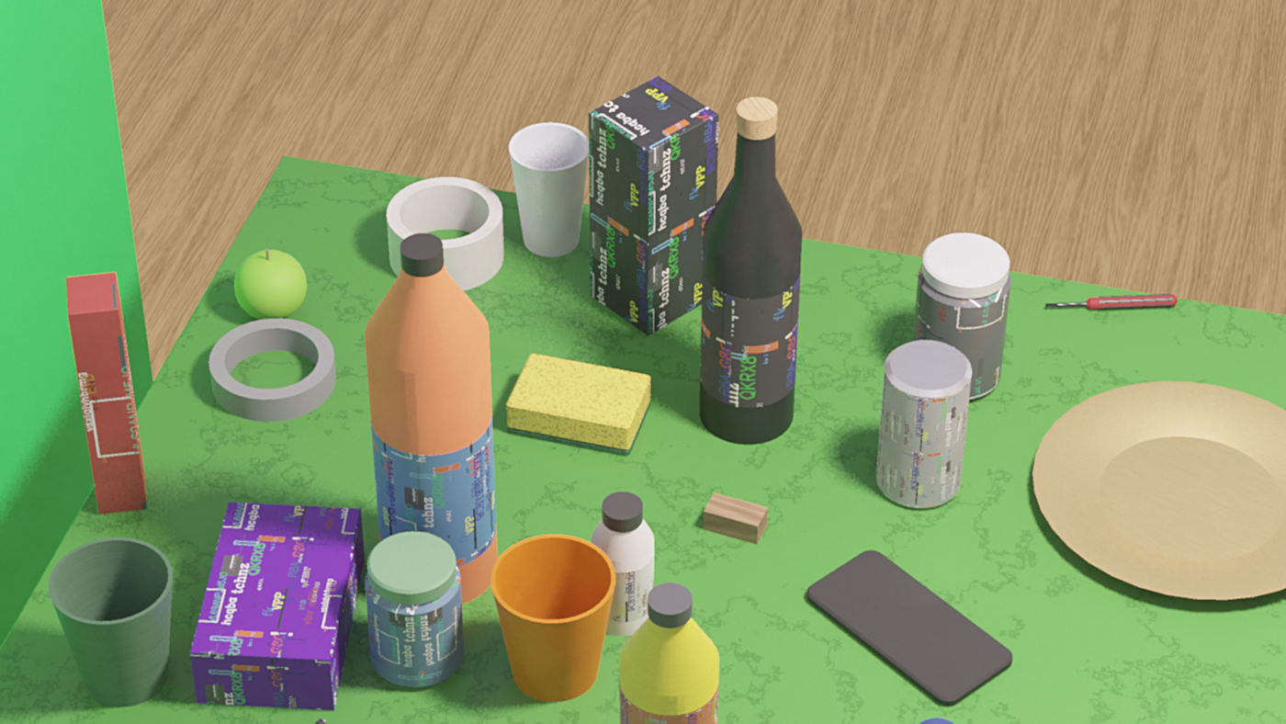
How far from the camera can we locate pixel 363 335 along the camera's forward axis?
8.170ft

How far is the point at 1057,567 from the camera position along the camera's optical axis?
2.287m

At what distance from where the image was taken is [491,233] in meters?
2.521

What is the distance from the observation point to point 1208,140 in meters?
4.291

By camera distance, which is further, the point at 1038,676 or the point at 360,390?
the point at 360,390

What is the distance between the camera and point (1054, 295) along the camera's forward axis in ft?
8.312

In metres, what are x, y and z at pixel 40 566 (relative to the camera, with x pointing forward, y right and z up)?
(2.712, -0.543, -0.184)

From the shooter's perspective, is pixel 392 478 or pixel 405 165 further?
pixel 405 165

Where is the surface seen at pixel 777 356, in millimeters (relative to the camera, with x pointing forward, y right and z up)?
(2338, 105, 4)

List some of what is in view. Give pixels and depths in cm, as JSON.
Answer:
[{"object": "plate", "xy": [1171, 488], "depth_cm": 234.8}, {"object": "box", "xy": [278, 606], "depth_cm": 217.6}]

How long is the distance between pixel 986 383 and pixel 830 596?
26.8cm

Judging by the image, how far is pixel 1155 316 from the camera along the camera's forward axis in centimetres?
251.3

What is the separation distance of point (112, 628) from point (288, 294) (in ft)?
1.473

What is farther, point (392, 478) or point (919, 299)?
point (919, 299)

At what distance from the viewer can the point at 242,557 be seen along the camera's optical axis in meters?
2.215

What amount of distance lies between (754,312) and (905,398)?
135mm

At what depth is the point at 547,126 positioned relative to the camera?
2547mm

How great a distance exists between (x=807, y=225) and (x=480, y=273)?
1649 millimetres
